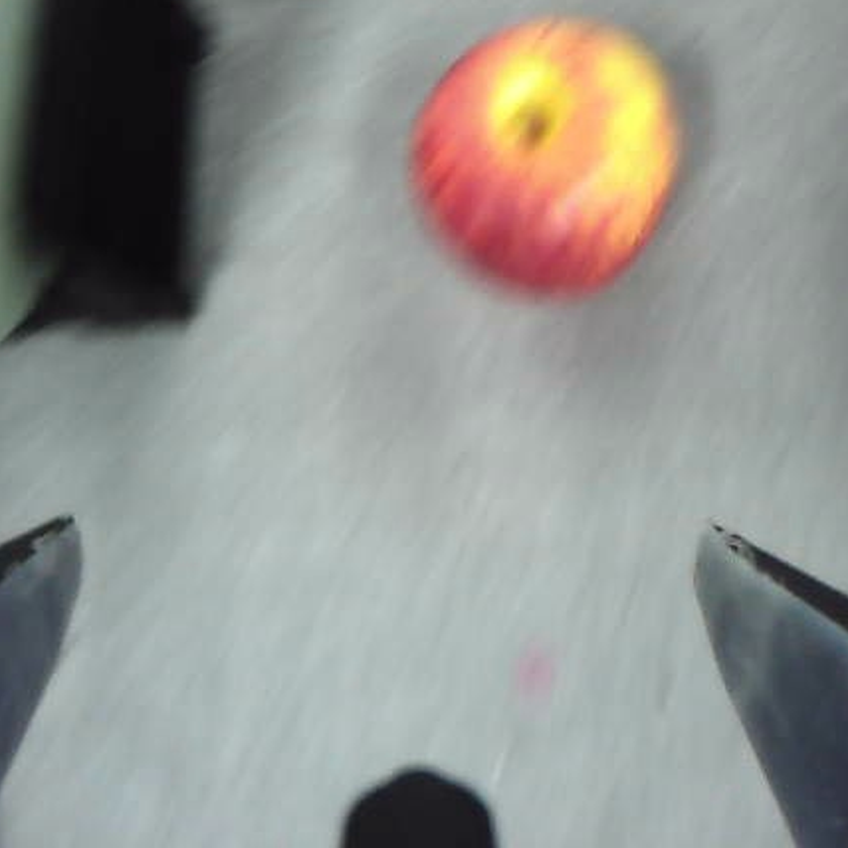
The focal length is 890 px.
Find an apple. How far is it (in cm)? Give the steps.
Position in the image: (547, 153)
Opposite edges: (448, 74), (652, 227)
Apparent size = √((652 - 448)² + (227 - 74)²) = 255 px
Real size ≈ 7.2 cm
Distance from the camera = focal length × real size / apparent size = 890 × 7.2 / 255 = 25.1 cm
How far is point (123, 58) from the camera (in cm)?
28.2
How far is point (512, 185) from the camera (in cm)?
23.7
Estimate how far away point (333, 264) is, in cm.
31.5
